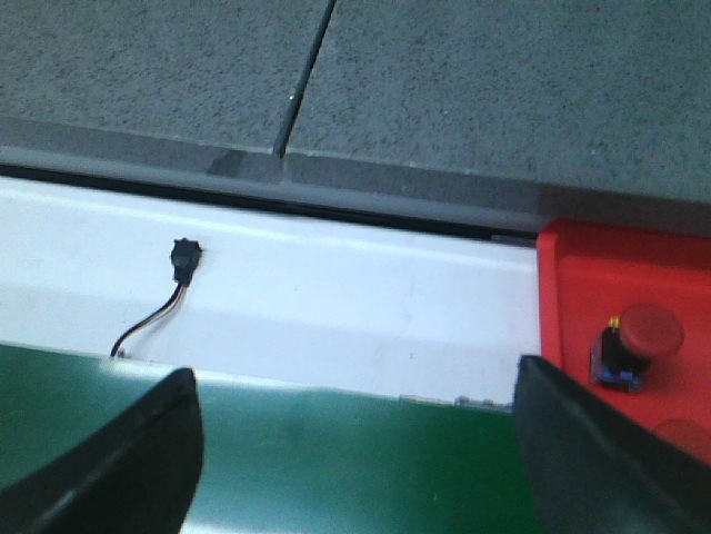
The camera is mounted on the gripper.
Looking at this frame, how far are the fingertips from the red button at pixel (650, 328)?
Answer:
29.8 cm
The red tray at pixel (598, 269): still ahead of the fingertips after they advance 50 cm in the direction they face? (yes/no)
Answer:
No
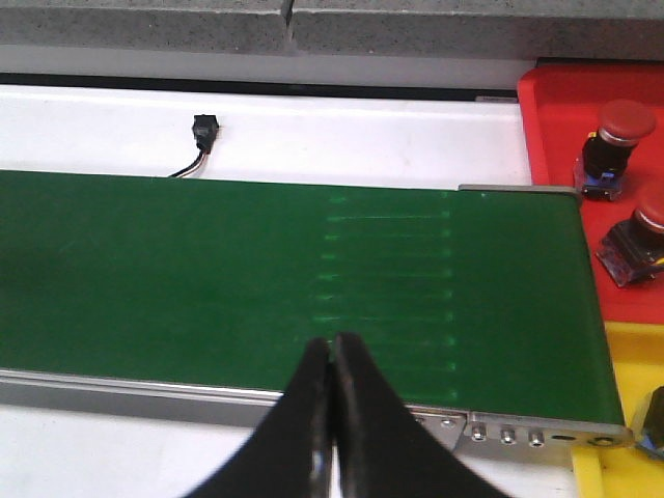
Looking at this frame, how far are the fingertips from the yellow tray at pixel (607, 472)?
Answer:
26.7 cm
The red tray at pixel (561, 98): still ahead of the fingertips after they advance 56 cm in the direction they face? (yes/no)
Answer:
No
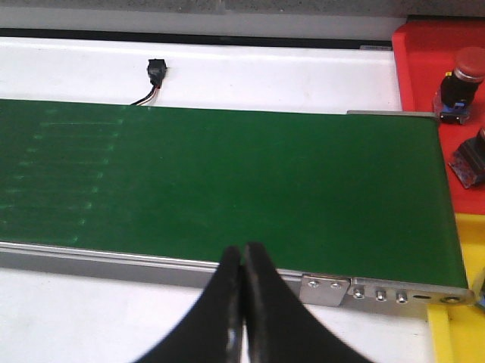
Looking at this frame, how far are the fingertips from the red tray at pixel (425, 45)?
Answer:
44.9 cm
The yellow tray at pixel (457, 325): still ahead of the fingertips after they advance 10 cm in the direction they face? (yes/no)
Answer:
Yes
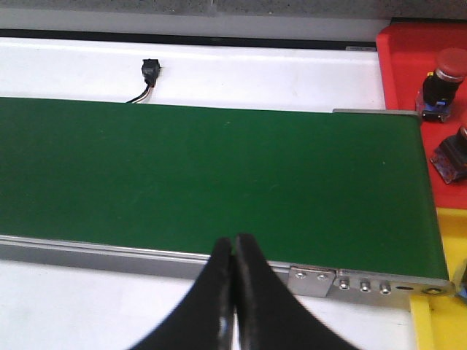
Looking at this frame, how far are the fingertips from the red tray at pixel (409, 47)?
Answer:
44.9 cm
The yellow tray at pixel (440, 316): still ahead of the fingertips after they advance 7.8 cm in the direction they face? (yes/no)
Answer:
Yes
